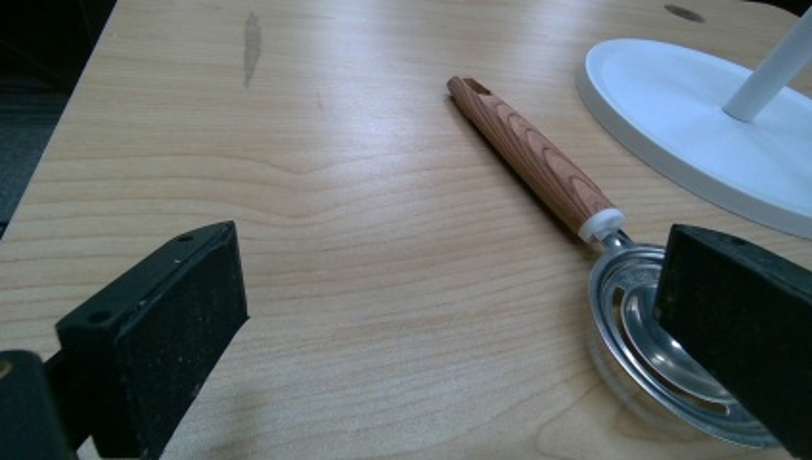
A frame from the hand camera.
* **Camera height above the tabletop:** 116 mm
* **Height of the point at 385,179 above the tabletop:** 0 mm
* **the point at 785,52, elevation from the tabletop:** 52 mm
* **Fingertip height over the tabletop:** 36 mm
